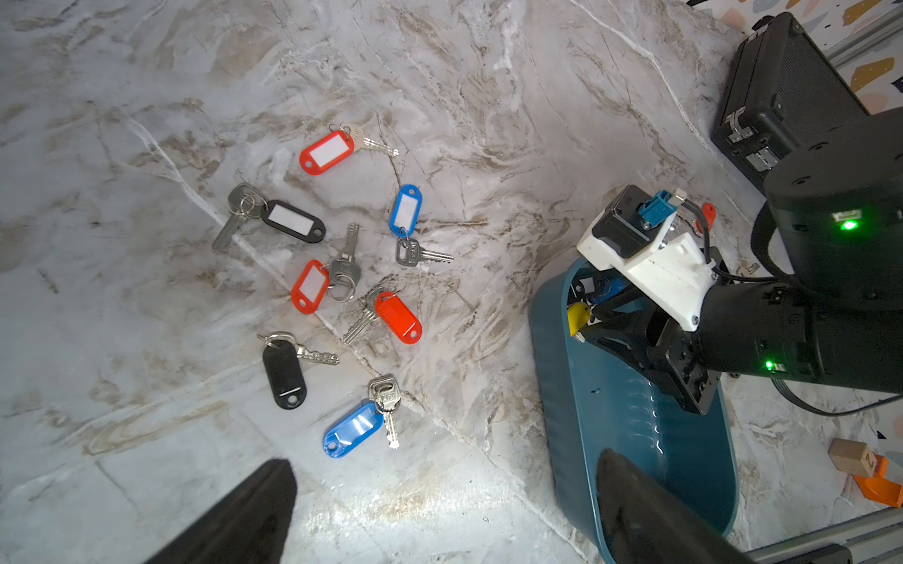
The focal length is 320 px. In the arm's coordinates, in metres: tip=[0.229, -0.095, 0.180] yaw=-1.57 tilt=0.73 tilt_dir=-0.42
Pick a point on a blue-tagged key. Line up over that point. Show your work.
Blue-tagged key: pixel (362, 424)
Spot straight below the gripper: (372, 401)
Offset right in the picture ≈ -0.007 m
Offset up in the picture ≈ -0.016 m
Picture right, in the arm's axes = (cos(yaw), sin(yaw)) = (cos(-1.57), sin(-1.57)) = (0.001, -1.000)
Picture up, in the arm's axes = (-sin(yaw), cos(yaw)) = (1.000, 0.001)
Move = offset right × picture right + offset up × picture up = -0.007 × (0.001, -1.000) + (-0.016) × (1.000, 0.001) = (-0.016, 0.007) m
New position = tip + move = (0.229, -0.095) + (-0.016, 0.007) = (0.213, -0.088) m
Distance to move = √((-0.016)² + 0.007²) = 0.017 m
Lined up before moving (within 0.02 m)? 0.017 < 0.02, so yes
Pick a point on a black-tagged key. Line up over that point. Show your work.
Black-tagged key: pixel (280, 353)
Spot straight below the gripper: (372, 401)
Offset right in the picture ≈ -0.068 m
Offset up in the picture ≈ 0.035 m
Picture right, in the arm's axes = (cos(yaw), sin(yaw)) = (cos(-1.57), sin(-1.57)) = (0.001, -1.000)
Picture up, in the arm's axes = (-sin(yaw), cos(yaw)) = (1.000, 0.001)
Move = offset right × picture right + offset up × picture up = -0.068 × (0.001, -1.000) + 0.035 × (1.000, 0.001) = (0.035, 0.068) m
New position = tip + move = (0.229, -0.095) + (0.035, 0.068) = (0.264, -0.027) m
Distance to move = √(0.035² + 0.068²) = 0.076 m
Lined up before moving (within 0.02 m)? 0.076 ≥ 0.02, so no
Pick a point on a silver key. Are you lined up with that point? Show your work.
Silver key: pixel (409, 251)
Spot straight below the gripper: (372, 401)
Offset right in the picture ≈ 0.027 m
Offset up in the picture ≈ 0.117 m
Picture right, in the arm's axes = (cos(yaw), sin(yaw)) = (cos(-1.57), sin(-1.57)) = (0.001, -1.000)
Picture up, in the arm's axes = (-sin(yaw), cos(yaw)) = (1.000, 0.001)
Move = offset right × picture right + offset up × picture up = 0.027 × (0.001, -1.000) + 0.117 × (1.000, 0.001) = (0.117, -0.027) m
New position = tip + move = (0.229, -0.095) + (0.117, -0.027) = (0.346, -0.122) m
Distance to move = √(0.117² + (-0.027)²) = 0.120 m
Lined up (within 0.02 m)? 0.120 ≥ 0.02, so no
